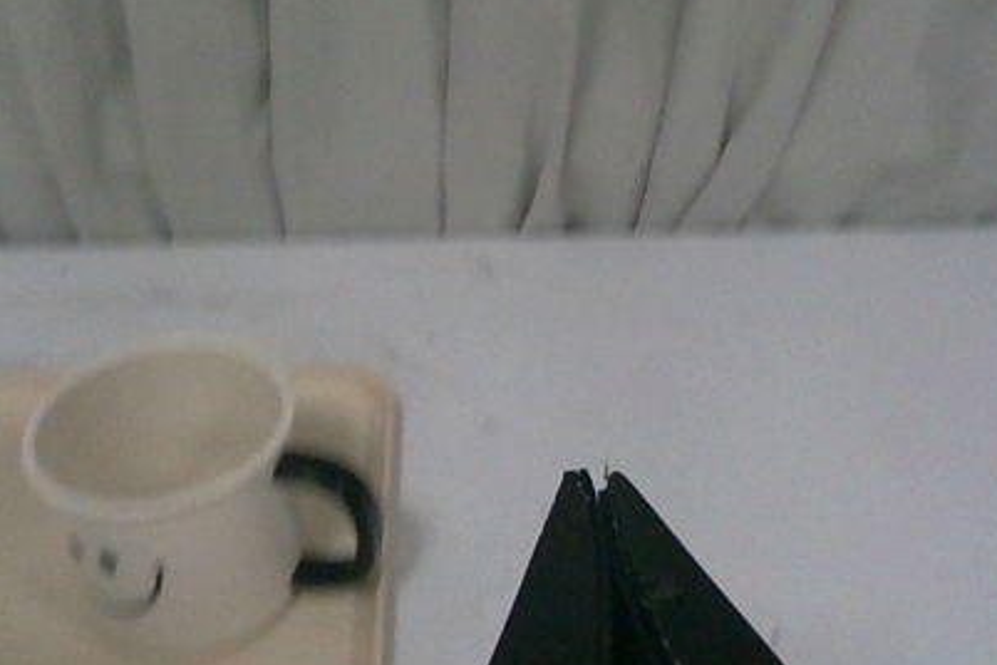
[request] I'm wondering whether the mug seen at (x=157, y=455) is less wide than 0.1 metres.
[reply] Yes.
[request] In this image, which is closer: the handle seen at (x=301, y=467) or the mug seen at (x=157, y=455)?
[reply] The handle.
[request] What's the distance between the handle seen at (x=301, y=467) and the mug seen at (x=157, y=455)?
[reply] ~0.095 metres.
